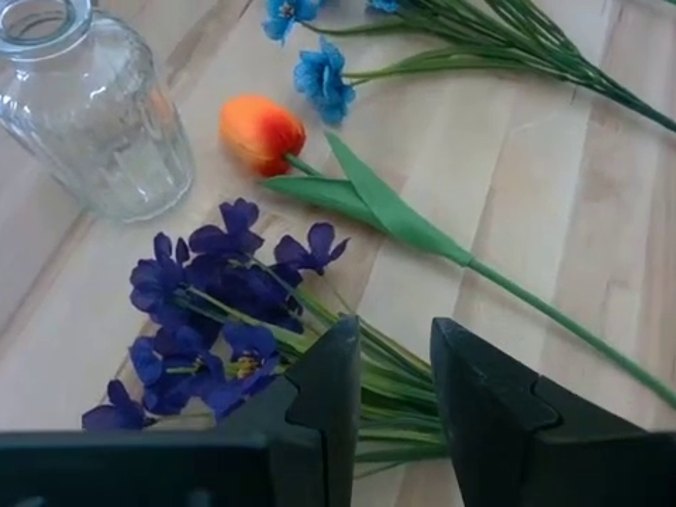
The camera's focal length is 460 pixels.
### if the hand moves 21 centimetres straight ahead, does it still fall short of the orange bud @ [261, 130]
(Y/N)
N.

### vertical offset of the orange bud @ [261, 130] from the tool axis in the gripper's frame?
3.8 centimetres up.

